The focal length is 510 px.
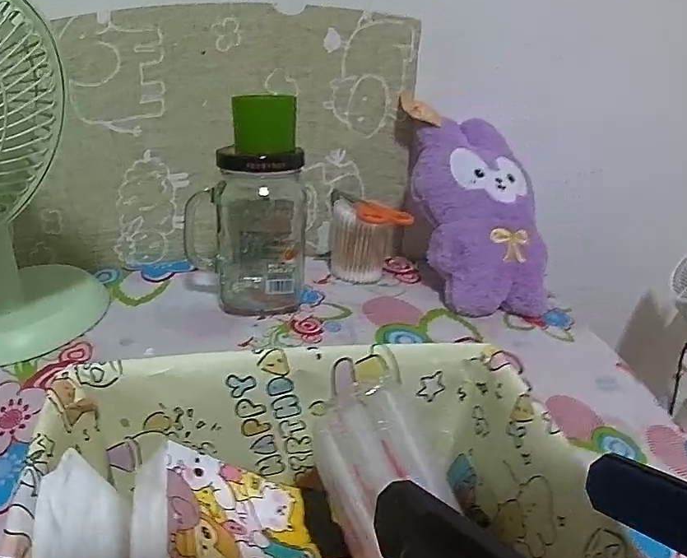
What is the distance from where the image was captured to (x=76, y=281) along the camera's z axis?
0.43 m

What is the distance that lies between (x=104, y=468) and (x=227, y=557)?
101mm

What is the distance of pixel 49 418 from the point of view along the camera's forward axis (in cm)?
15.1

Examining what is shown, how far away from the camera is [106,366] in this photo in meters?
0.18

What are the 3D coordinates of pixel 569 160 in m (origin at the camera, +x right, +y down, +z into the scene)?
(0.301, -0.172, 0.619)

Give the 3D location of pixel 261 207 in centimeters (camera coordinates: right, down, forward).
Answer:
(-6.3, -5.8, 39.9)

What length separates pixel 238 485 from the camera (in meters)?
0.14

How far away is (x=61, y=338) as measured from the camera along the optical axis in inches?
14.52

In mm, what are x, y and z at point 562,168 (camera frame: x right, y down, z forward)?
(290, -160, 620)

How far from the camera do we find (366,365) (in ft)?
0.69

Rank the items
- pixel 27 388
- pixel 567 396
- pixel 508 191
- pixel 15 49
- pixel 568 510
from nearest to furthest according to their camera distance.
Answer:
pixel 568 510 → pixel 15 49 → pixel 27 388 → pixel 567 396 → pixel 508 191

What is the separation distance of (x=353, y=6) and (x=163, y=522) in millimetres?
516

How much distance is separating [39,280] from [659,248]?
86.3 cm

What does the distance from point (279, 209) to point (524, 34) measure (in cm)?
39.4

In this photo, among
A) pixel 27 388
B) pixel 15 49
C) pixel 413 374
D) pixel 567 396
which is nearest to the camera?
pixel 413 374

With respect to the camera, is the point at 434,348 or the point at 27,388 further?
the point at 27,388

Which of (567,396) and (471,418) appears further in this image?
(567,396)

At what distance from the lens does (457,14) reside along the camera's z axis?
51.0 centimetres

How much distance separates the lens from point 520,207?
0.49 meters

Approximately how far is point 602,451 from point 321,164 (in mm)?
388

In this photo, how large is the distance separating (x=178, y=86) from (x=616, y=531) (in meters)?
0.50

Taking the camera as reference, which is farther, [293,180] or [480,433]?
[293,180]

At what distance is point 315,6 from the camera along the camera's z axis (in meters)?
0.47
